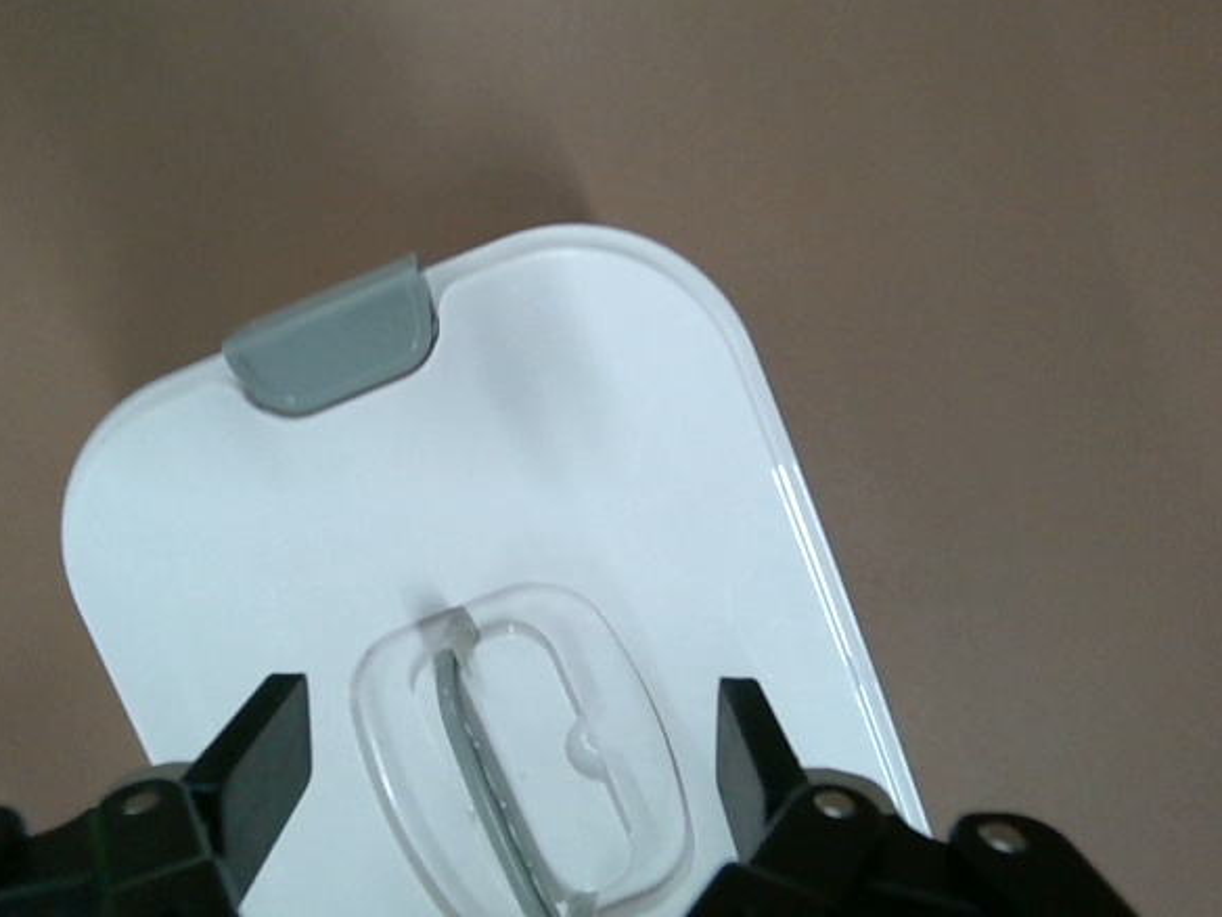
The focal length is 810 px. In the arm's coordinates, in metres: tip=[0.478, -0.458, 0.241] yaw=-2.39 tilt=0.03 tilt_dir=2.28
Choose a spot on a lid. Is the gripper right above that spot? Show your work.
Lid: at (578, 438)
Spot straight below the gripper: (531, 583)
Error right in the picture ≈ 0.015 m
Error up in the picture ≈ 0.047 m
Picture right, in the arm's axes = (cos(yaw), sin(yaw)) = (cos(-2.39), sin(-2.39)) = (-0.731, -0.683)
Picture up, in the arm's axes = (-sin(yaw), cos(yaw)) = (0.683, -0.731)
Move = error right · picture right + error up · picture up = 0.015 · (-0.731, -0.683) + 0.047 · (0.683, -0.731) = (0.021, -0.045) m
Goal = tip + move = (0.478, -0.458) + (0.021, -0.045) = (0.499, -0.503) m
Length of the move = √(0.021² + (-0.045)²) = 0.050 m
Lined up (within 0.02 m)? 0.050 ≥ 0.02, so no
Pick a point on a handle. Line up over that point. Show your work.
Handle: at (482, 767)
Spot straight below the gripper: (531, 583)
Error right in the picture ≈ -0.018 m
Error up in the picture ≈ -0.064 m
Picture right, in the arm's axes = (cos(yaw), sin(yaw)) = (cos(-2.39), sin(-2.39)) = (-0.731, -0.683)
Picture up, in the arm's axes = (-sin(yaw), cos(yaw)) = (0.683, -0.731)
Move = error right · picture right + error up · picture up = -0.018 · (-0.731, -0.683) + (-0.064) · (0.683, -0.731) = (-0.031, 0.059) m
Goal = tip + move = (0.478, -0.458) + (-0.031, 0.059) = (0.447, -0.399) m
Length of the move = √((-0.031)² + 0.059²) = 0.067 m
Lined up already (within 0.02 m)? 0.067 ≥ 0.02, so no
